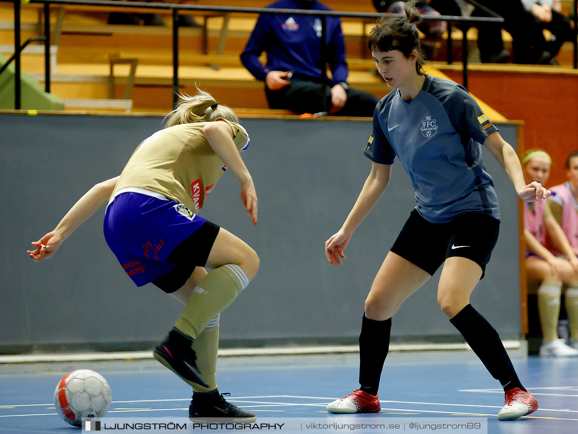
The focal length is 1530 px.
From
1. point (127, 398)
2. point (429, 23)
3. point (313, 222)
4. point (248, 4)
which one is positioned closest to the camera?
point (127, 398)

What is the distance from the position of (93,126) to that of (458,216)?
19.2 feet

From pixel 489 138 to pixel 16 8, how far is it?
248 inches

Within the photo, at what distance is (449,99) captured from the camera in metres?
7.18

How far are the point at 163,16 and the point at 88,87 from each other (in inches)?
165

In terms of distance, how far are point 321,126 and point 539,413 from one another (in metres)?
6.57

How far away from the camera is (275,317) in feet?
42.8

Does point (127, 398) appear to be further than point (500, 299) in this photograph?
No

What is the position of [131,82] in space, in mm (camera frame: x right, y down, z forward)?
(-1569, -1340, 15214)

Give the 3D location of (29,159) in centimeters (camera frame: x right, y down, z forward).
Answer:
(-207, -46, 1220)

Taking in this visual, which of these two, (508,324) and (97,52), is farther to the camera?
(97,52)

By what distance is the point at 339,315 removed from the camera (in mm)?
13361

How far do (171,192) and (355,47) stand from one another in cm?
1193

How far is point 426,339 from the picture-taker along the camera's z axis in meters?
13.8

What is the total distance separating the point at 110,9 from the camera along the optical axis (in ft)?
46.4

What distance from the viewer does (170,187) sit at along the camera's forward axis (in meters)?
6.45

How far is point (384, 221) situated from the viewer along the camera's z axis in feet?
44.9

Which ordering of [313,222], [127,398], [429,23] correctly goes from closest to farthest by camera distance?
[127,398] → [313,222] → [429,23]

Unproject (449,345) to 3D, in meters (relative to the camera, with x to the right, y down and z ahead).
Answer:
(1.46, 1.17, 13.90)

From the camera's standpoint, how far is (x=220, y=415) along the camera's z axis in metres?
6.59

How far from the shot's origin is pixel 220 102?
15.5m

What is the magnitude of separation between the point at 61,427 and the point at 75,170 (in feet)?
19.7

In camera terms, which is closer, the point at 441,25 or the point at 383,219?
the point at 383,219
